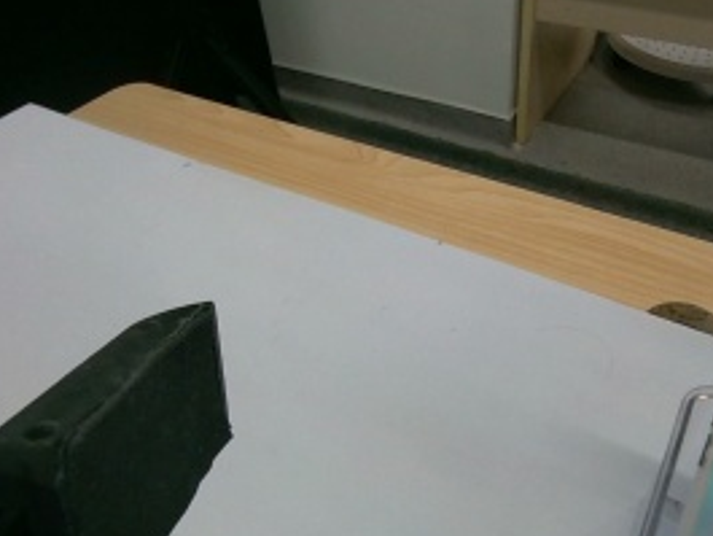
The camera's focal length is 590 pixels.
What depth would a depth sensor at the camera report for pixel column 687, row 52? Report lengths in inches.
58.8 inches
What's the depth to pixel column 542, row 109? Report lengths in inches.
59.8 inches
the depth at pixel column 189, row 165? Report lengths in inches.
17.6 inches
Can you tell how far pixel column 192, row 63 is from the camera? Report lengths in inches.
58.5 inches
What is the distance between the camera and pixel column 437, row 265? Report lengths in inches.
13.2 inches
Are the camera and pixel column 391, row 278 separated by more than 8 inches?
Yes
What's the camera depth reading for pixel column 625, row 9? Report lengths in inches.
45.0 inches
